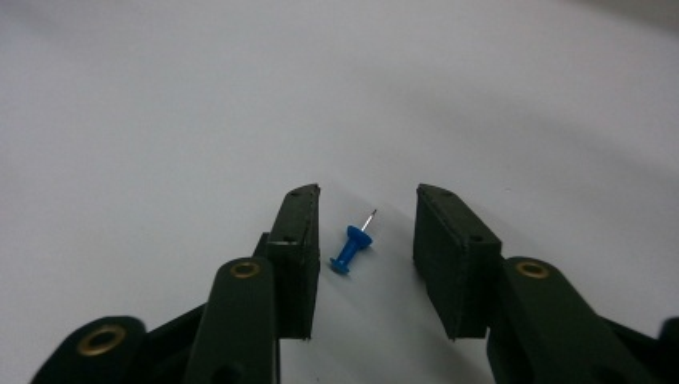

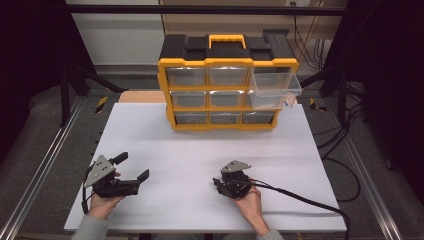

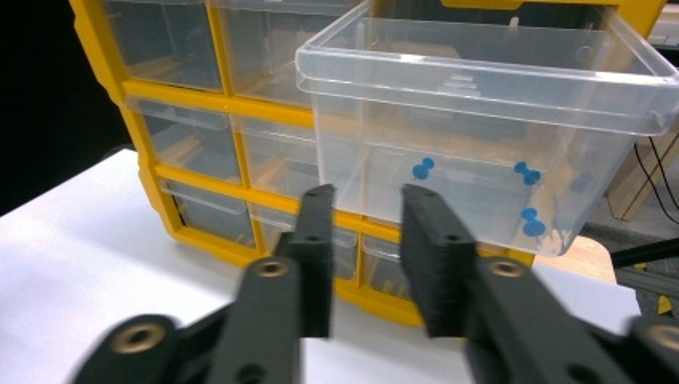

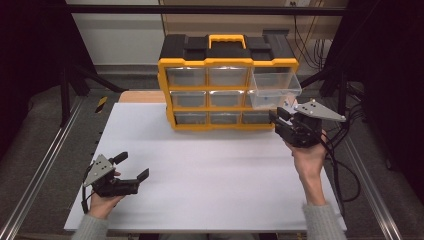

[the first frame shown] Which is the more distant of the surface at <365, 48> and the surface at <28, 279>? The surface at <365, 48>.
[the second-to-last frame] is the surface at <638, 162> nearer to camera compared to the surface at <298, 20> No.
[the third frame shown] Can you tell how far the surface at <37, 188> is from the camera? 129.6cm.
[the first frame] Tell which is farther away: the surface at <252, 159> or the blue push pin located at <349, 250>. The surface at <252, 159>.
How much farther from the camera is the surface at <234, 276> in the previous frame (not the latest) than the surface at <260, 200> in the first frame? 28.7cm.
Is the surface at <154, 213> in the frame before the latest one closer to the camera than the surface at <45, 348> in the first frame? No.
